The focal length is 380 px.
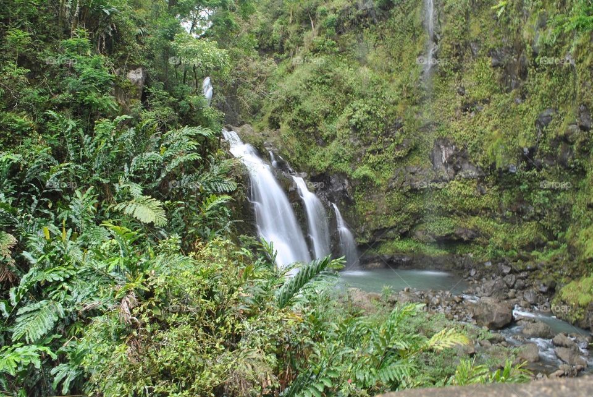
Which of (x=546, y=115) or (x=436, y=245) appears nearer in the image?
(x=546, y=115)

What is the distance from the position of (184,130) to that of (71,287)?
3.42 metres

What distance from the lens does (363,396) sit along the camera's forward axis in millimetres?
2930

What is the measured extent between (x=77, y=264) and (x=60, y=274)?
252 mm

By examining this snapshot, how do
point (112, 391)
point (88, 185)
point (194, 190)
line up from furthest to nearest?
point (194, 190), point (88, 185), point (112, 391)

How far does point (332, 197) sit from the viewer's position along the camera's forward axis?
15109 millimetres

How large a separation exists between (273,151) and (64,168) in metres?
9.88

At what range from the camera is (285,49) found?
64.3ft

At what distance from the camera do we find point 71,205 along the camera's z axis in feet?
15.6

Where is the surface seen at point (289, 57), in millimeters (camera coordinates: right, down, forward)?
(-363, -7176, 19250)

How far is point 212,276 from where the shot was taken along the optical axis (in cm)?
329

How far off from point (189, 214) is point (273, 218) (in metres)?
5.87

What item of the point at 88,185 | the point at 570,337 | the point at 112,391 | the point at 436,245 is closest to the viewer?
the point at 112,391

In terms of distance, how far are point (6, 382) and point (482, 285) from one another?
11.5m

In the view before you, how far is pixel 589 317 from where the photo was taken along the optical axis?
8.61 m

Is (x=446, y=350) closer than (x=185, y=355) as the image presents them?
No

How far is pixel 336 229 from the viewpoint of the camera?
557 inches

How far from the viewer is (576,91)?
1078cm

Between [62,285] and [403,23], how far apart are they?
17486mm

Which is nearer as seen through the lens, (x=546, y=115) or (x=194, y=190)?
(x=194, y=190)

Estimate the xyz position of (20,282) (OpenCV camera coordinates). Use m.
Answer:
(-2.67, 0.82, 3.64)

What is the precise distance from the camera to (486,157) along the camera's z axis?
1353 centimetres

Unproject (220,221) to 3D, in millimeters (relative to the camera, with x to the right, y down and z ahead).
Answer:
(-1279, 378, 6320)
